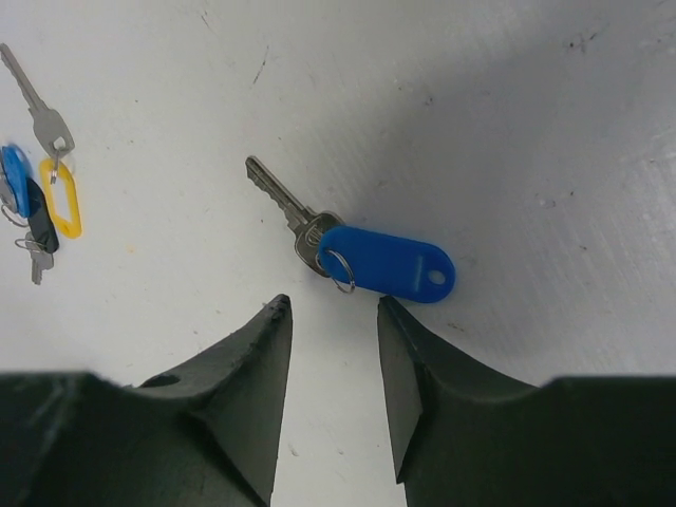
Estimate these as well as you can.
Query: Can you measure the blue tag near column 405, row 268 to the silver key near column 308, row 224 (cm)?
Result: 3.9 cm
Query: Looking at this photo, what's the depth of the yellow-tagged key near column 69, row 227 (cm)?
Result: 23.3 cm
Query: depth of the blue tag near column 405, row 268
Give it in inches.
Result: 5.4 in
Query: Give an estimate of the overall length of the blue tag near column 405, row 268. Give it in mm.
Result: 48 mm
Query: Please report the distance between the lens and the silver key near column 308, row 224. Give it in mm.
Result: 150 mm
